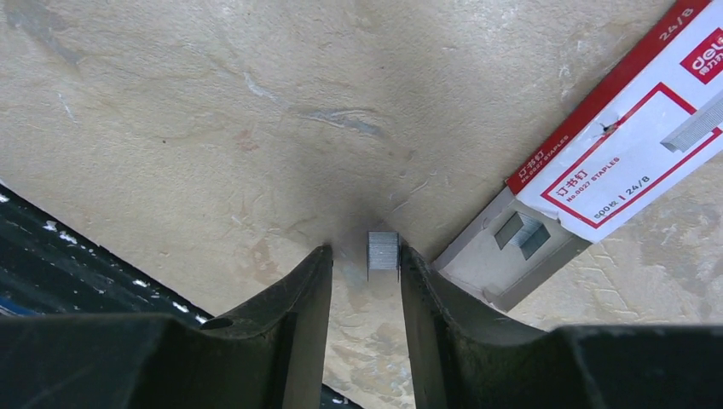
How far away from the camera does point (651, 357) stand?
31mm

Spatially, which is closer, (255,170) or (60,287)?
(255,170)

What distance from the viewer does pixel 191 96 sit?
116 mm

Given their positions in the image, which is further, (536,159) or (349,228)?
(349,228)

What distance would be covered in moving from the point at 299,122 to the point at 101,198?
3.43 inches

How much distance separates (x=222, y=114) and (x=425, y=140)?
67mm

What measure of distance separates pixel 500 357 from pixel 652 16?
107 mm

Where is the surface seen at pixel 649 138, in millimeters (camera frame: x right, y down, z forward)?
(81, -21, 106)

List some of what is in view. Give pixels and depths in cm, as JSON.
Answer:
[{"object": "red-white label", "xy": [614, 162], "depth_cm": 11.1}]

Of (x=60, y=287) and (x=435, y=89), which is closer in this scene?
(x=435, y=89)

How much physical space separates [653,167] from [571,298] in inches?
2.89

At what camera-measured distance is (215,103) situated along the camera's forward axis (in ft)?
0.385

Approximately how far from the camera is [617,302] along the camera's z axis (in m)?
0.163

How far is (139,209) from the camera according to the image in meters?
0.143

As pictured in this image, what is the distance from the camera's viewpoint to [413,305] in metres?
0.106

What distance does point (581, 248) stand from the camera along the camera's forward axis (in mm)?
137

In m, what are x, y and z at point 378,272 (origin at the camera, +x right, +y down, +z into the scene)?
(0.004, 0.027, 0.158)

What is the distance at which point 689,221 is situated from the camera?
136mm
